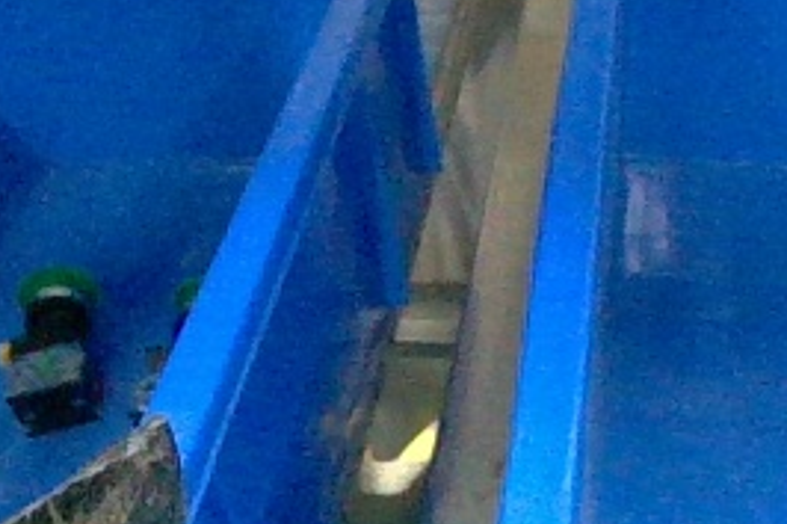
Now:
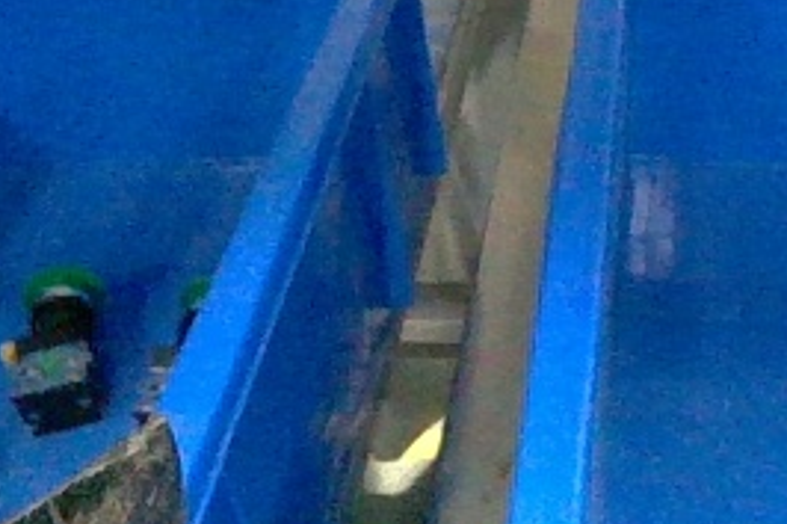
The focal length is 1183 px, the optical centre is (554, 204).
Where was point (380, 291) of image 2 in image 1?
[374, 290]
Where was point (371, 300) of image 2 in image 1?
[365, 299]
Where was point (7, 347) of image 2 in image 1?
[2, 348]
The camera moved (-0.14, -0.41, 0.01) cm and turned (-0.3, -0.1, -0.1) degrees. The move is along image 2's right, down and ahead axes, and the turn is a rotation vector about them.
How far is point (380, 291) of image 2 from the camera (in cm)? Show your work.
Match in image 1: (374, 290)
Lens distortion: small
With the camera's turn undone = (374, 290) rotated by (0.3, 0.1, 0.1) degrees = (376, 283)
Parallax in y = 283 − 291 = -8 px, too small to triangulate
Estimated depth ≈ 51.3 cm
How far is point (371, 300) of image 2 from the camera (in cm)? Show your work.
Match in image 1: (365, 299)
Lens distortion: small
With the camera's turn undone = (365, 299) rotated by (0.3, 0.1, 0.1) degrees = (367, 292)
Parallax in y = 292 − 300 = -8 px, too small to triangulate
Estimated depth ≈ 49.5 cm
